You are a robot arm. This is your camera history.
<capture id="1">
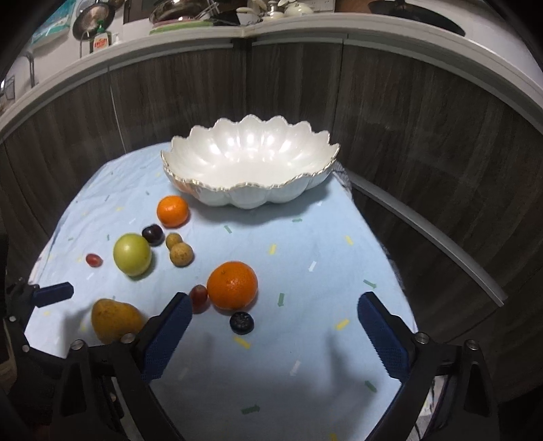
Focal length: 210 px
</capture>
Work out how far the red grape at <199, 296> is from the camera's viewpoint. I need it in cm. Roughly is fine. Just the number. 17
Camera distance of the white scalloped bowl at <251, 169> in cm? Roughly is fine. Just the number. 36
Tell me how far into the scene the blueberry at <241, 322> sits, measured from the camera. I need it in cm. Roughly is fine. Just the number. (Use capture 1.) 17
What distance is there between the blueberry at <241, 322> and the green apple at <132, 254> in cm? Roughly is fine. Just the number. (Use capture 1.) 13
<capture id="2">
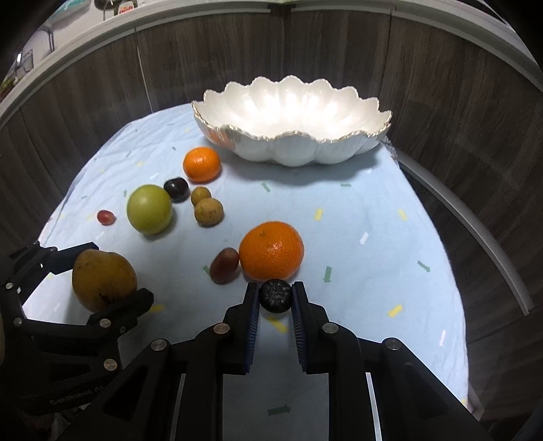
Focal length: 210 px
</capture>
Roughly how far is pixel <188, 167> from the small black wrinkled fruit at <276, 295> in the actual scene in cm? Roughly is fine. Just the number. 18
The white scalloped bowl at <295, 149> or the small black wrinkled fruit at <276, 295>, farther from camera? white scalloped bowl
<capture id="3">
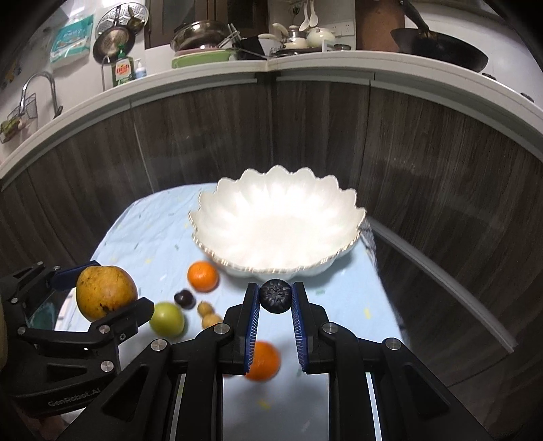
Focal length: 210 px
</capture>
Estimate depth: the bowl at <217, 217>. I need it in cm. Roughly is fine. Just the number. 38
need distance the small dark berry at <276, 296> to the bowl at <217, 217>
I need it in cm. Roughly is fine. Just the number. 30
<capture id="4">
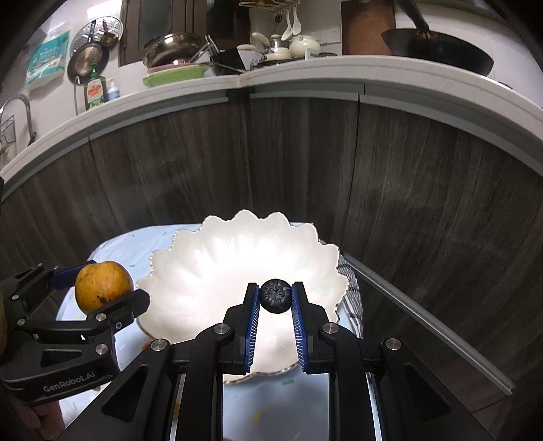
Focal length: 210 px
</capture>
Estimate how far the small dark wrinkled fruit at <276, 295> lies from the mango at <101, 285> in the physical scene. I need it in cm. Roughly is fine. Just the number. 12
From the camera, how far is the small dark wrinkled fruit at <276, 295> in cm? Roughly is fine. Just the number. 11
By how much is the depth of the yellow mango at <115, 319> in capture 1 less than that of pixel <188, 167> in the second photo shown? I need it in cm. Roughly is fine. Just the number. 8
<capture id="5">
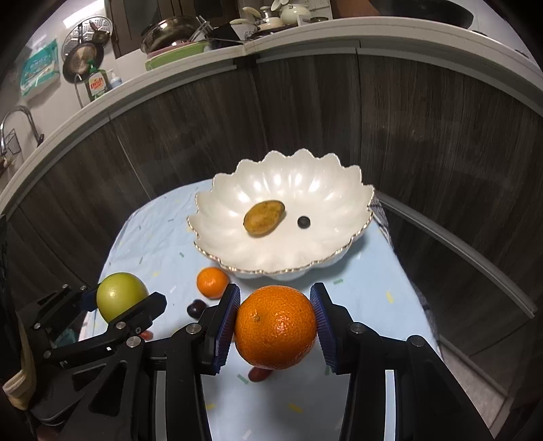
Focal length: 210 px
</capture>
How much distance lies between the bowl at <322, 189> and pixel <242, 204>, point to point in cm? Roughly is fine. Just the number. 15
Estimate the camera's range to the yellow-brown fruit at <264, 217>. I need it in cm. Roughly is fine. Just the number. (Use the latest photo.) 32
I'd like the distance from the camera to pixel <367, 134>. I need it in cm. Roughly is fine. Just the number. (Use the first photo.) 39
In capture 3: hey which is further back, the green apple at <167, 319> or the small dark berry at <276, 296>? green apple
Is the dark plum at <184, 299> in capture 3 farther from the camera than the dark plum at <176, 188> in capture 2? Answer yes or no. Yes
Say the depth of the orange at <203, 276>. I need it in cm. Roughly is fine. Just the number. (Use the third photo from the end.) 27
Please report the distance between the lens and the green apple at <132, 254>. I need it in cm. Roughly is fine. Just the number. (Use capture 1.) 18
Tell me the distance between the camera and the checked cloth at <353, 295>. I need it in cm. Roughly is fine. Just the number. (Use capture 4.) 30
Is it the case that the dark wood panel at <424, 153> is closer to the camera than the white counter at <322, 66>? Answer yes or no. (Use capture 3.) Yes
